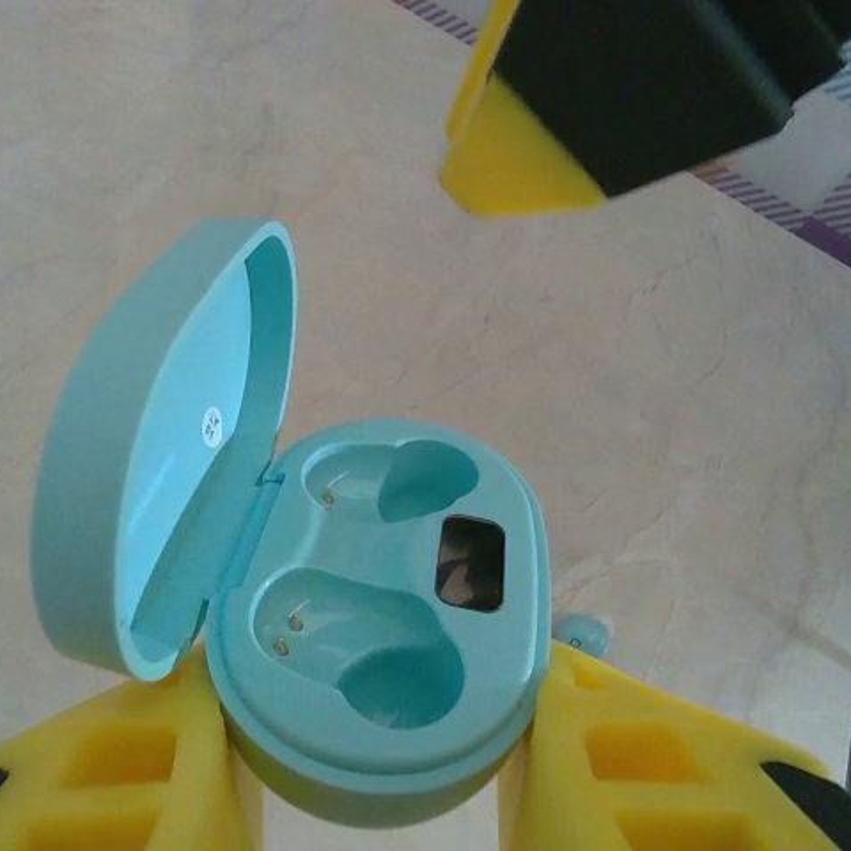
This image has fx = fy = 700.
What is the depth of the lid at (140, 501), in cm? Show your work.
Physical size ≈ 5.0 cm
Opposite edges: (87, 662), (234, 221)
Apparent size = sqrt((234 - 87)^2 + (662 - 221)^2) = 465 px
Distance = focal length * physical size / apparent size = 700 * 5.0 / 465 = 7.5 cm
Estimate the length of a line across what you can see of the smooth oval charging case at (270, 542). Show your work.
Physical size ≈ 5.6 cm
Opposite edges: (86, 350), (492, 774)
Apparent size = sqrt((492 - 86)^2 + (774 - 350)^2) = 587 px
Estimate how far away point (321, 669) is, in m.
0.08
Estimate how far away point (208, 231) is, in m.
0.08
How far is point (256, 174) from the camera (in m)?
0.43
